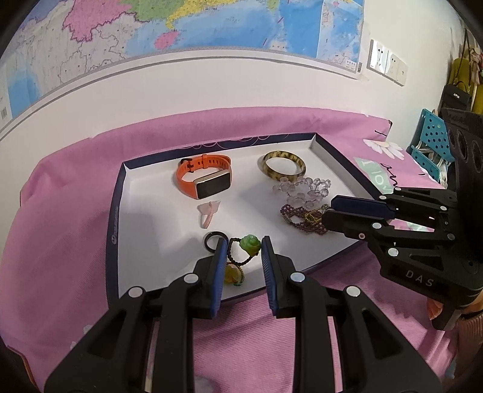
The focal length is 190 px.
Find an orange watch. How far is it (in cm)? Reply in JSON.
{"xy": [210, 184], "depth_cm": 19.7}
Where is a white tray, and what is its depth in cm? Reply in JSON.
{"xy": [155, 234], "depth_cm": 16.8}
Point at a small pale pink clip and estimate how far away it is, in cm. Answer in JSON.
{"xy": [208, 209], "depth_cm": 19.1}
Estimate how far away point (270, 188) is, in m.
0.223
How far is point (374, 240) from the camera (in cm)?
9.9
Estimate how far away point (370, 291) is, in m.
0.132
